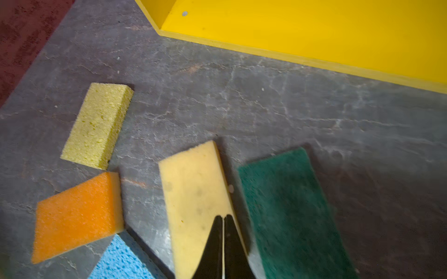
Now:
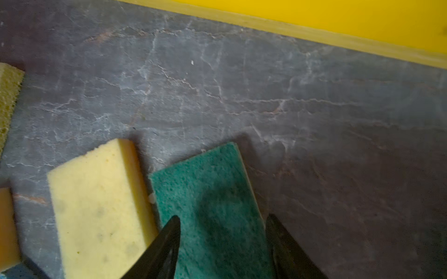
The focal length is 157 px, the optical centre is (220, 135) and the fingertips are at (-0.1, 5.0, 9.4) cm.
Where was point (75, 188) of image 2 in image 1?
[180, 174]
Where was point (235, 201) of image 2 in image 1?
[308, 191]
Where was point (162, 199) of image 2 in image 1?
[247, 186]
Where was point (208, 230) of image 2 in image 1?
[286, 212]
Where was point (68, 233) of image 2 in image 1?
[174, 206]
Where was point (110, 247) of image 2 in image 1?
[207, 218]
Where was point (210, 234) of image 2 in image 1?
[287, 215]
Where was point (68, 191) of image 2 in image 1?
[174, 175]
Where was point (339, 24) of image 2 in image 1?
[385, 66]
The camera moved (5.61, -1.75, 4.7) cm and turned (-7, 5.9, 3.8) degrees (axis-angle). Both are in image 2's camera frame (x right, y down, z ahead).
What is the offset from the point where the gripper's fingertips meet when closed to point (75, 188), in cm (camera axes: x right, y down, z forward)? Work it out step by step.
Match in image 1: (180, 174)
Lens distortion: small
Without the rotation = (180, 174) rotated by (7, -5.9, -3.8) degrees = (166, 158)
Parallax in x = 166 − 75 = 91 px
Pixels from centre = 166 − 220 = -54 px
Depth = (focal length × move right − pixels from centre × move ahead) / parallax = (157 × 5.61 − (-54) × 4.7) / 91 = (880.77 − (-253.8)) / 91 = 1134.57 / 91 = 12.5 cm
Right of the camera ≈ -11.6 cm
Down from the camera ≈ 4.0 cm
From the fingertips = (right, down, depth) − fingertips = (-11.6, 4.0, 12.5) − (-0.1, 5.0, 9.4) = (-11.5, -1.0, 3.1) cm
Would the fingertips close on that exact spot? no
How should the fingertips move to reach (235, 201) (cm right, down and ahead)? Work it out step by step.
Match in image 1: (308, 191)
Lens distortion: small
Without the rotation = (308, 191) rotated by (7, -5.9, -3.8) degrees = (288, 163)
Parallax in x = 288 − 235 = 53 px
Pixels from centre = 288 − 220 = 68 px
Depth = (focal length × move right − pixels from centre × move ahead) / parallax = (157 × 5.61 − 68 × 4.7) / 53 = (880.77 − 319.6) / 53 = 561.17 / 53 = 10.6 cm
Right of the camera ≈ 1.1 cm
Down from the camera ≈ 4.2 cm
From the fingertips = (right, down, depth) − fingertips = (1.1, 4.2, 10.6) − (-0.1, 5.0, 9.4) = (1.2, -0.8, 1.2) cm
Would the fingertips close on that exact spot? maybe
